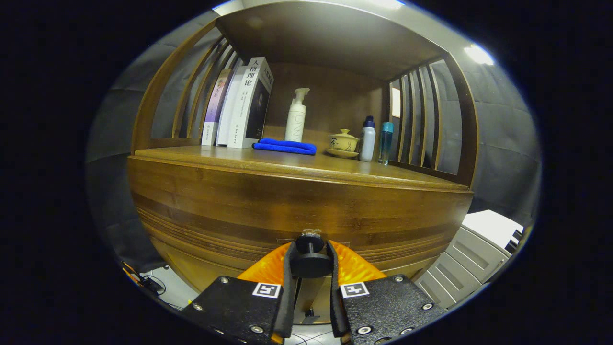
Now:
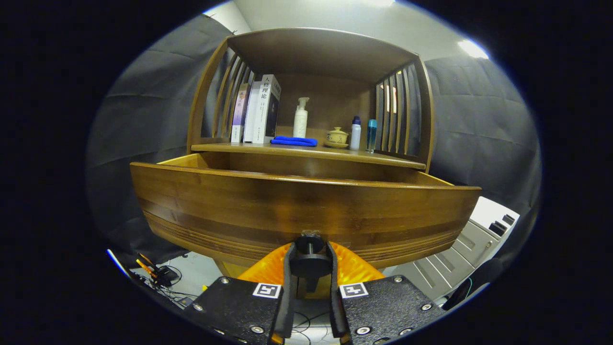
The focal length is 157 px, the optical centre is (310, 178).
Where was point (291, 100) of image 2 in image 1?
[285, 94]
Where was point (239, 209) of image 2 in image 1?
moved
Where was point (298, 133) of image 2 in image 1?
[292, 136]
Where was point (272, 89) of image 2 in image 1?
[260, 75]
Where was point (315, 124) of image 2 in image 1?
[315, 124]
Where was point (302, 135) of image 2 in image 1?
[298, 138]
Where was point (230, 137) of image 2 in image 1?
[200, 138]
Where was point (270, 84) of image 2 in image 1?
[259, 68]
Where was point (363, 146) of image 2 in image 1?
[376, 156]
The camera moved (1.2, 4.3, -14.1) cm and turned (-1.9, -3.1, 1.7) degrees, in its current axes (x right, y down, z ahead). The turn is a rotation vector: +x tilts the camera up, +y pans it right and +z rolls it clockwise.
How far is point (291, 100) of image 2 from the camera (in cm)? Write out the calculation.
In image 1: (285, 94)
Lens distortion: too large to triangulate
Depth: about 56.8 cm
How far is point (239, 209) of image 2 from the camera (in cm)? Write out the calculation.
In image 1: it moved, so can't triangulate
Depth: about 13.4 cm
